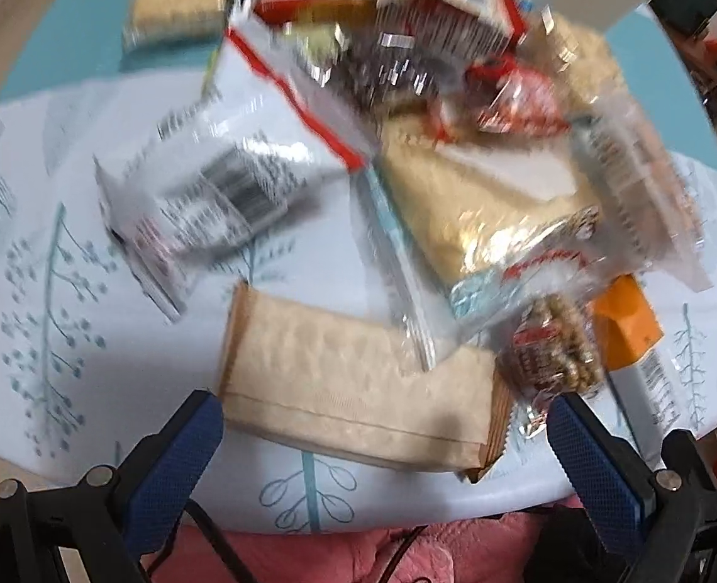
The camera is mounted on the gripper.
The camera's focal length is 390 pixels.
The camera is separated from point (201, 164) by 13 centimetres.
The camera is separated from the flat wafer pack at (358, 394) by 15 centimetres.
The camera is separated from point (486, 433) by 15 centimetres.
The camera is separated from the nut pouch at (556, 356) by 15 centimetres.
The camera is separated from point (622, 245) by 17 centimetres.
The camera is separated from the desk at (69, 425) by 14 centimetres.
